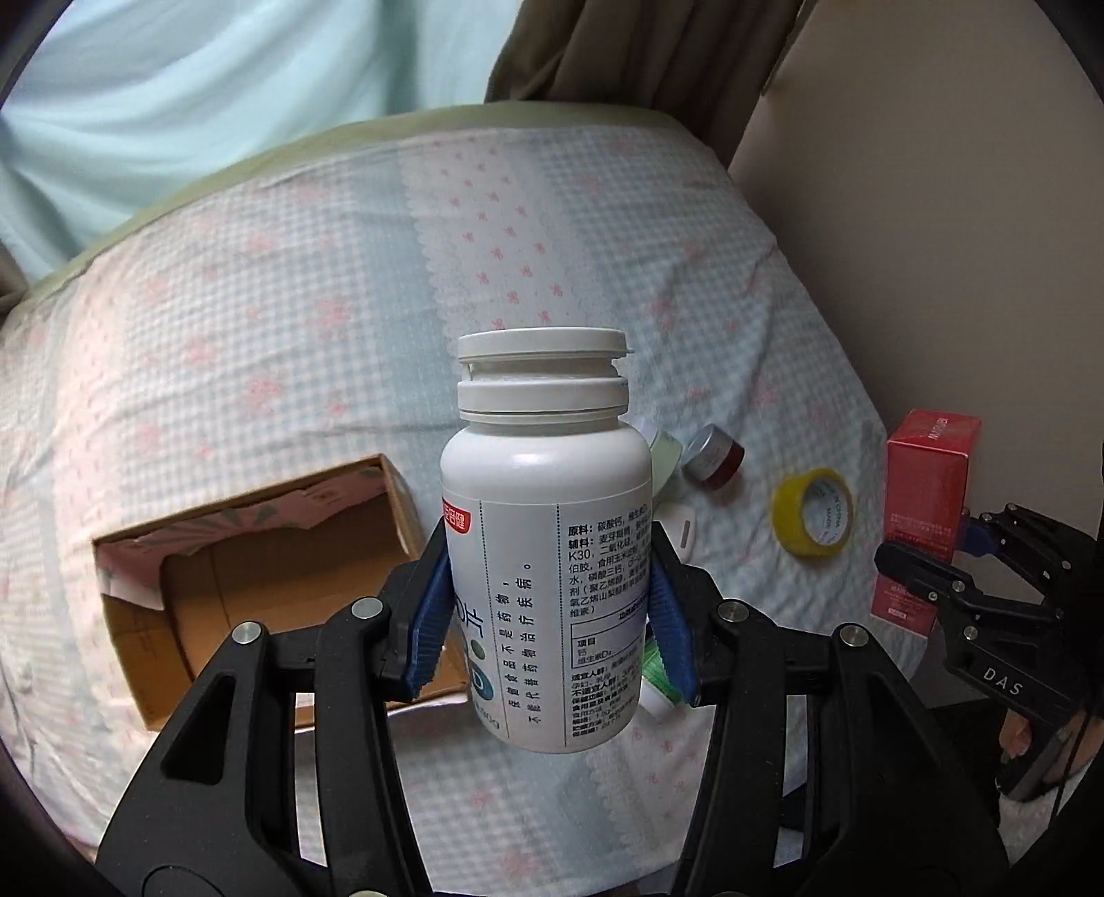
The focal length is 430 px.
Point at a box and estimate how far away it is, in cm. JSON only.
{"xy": [275, 573], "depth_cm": 30.8}
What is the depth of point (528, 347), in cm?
7.8
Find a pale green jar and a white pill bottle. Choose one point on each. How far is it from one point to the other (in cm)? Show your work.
Pale green jar: at (664, 459), depth ≈ 34.4 cm
White pill bottle: at (544, 525), depth ≈ 7.5 cm
Gap in the image plane ≈ 9.5 cm
Depth gap = 34.4 - 7.5 = 26.9 cm
Distance = √(gap in the image plane² + depth gap²) = √(9.5² + 26.9²) = 28.5 cm
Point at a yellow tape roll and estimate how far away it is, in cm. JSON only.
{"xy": [813, 515], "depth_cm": 41.7}
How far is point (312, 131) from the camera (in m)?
0.61
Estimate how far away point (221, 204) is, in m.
0.40
